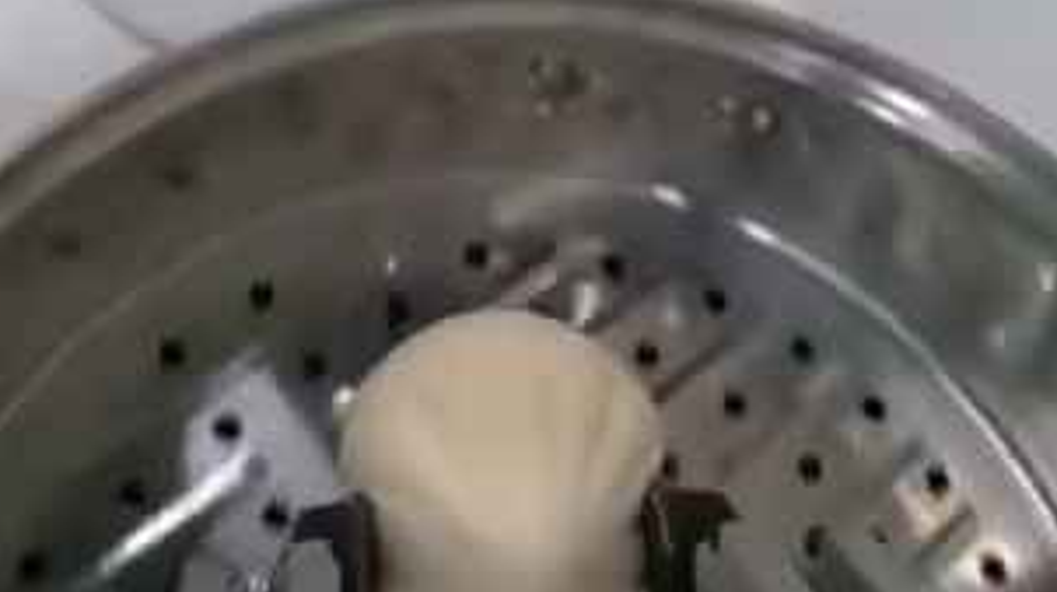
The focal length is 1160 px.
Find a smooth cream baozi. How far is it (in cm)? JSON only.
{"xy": [498, 464], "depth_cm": 23.6}
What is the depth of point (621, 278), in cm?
29.0
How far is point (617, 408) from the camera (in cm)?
24.0
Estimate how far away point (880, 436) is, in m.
0.28
